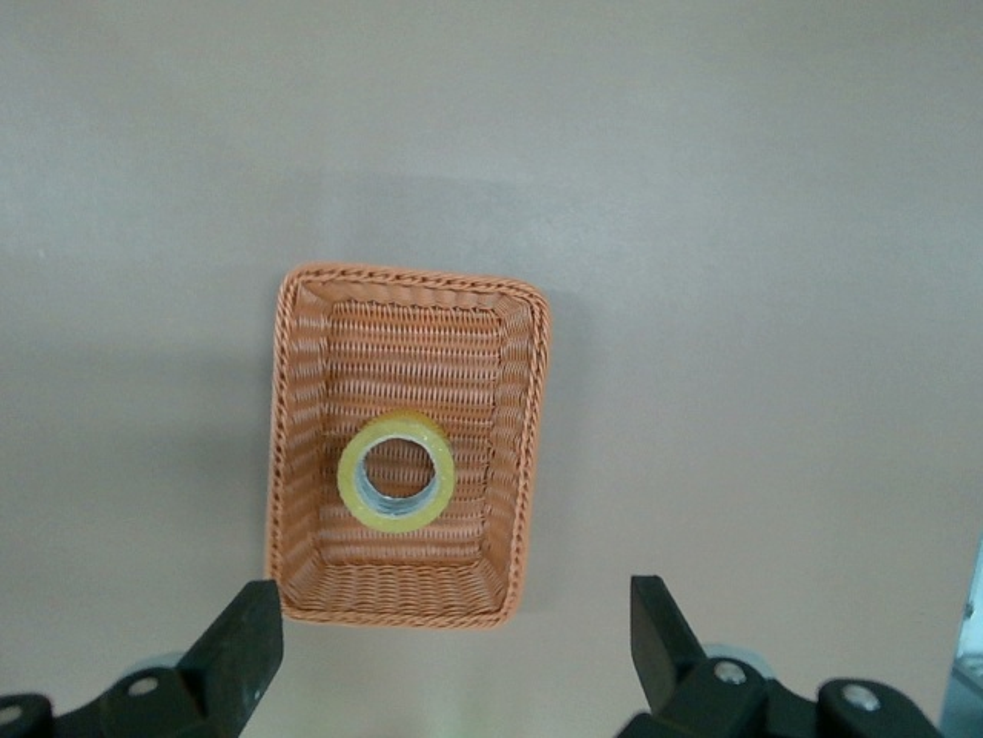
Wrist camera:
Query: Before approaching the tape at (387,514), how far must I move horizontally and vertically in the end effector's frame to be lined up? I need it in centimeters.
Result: left: 8.9 and down: 12.5
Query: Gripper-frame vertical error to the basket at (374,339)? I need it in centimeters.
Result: up: 4.2
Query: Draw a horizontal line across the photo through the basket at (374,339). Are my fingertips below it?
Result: yes
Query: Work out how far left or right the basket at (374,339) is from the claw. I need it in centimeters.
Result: left: 10.5
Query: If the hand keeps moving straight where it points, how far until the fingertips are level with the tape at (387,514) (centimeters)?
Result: 40.0
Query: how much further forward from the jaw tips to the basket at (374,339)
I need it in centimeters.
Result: 43.2
